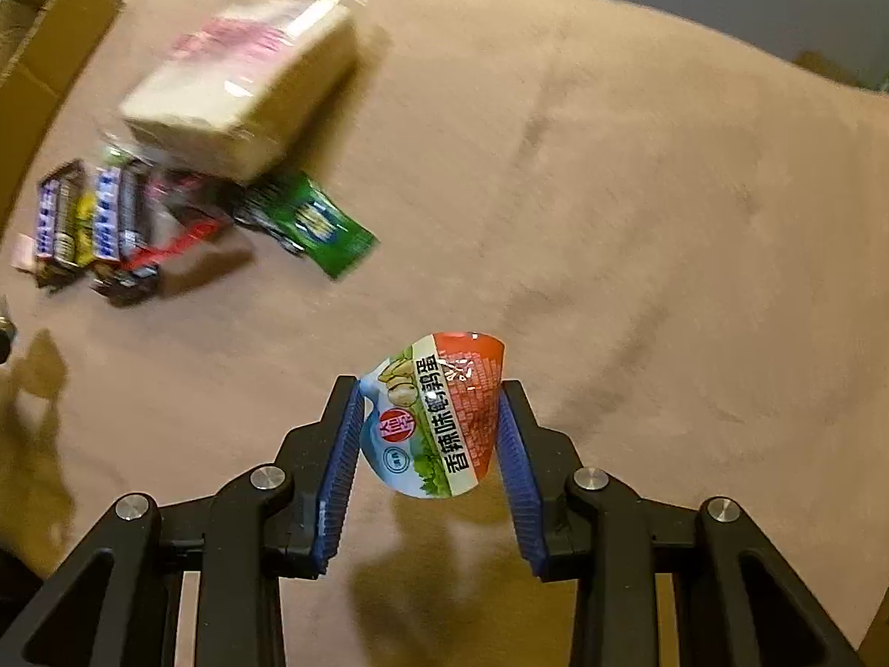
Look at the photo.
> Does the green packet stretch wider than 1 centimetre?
yes
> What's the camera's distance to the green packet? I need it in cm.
18.9
